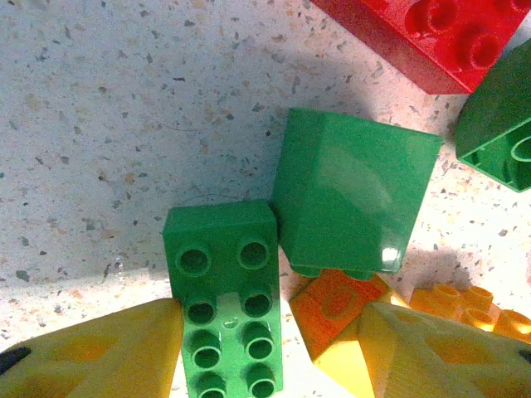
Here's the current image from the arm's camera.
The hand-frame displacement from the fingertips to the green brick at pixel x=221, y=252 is 1 cm left, 2 cm up and 1 cm forward.
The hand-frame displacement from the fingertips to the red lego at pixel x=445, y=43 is 5 cm right, 7 cm up and 3 cm forward.
